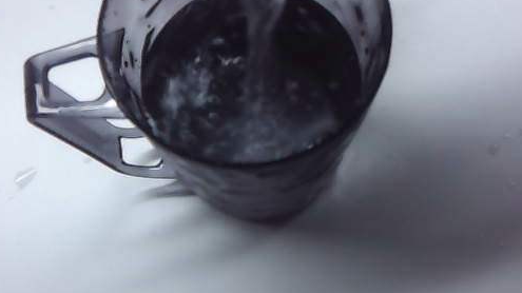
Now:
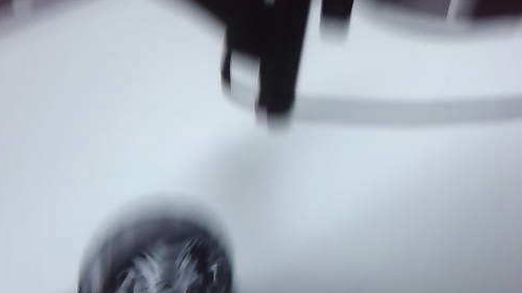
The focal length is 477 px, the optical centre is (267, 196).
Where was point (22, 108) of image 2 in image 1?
out of view
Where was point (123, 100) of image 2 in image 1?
out of view
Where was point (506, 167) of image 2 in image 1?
out of view
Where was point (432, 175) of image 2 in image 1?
out of view
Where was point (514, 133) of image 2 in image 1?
out of view
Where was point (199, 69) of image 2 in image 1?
out of view
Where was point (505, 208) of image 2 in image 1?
out of view
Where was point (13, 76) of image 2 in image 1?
out of view
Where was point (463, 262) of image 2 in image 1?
out of view
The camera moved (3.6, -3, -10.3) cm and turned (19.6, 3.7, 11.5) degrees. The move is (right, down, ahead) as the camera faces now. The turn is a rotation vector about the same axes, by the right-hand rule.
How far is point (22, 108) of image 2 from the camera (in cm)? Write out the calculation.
Same point in image 1: out of view, so can't triangulate
Depth ≈ 40.5 cm
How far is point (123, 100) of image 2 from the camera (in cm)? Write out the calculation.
Same point in image 1: out of view, so can't triangulate
Depth ≈ 40.7 cm
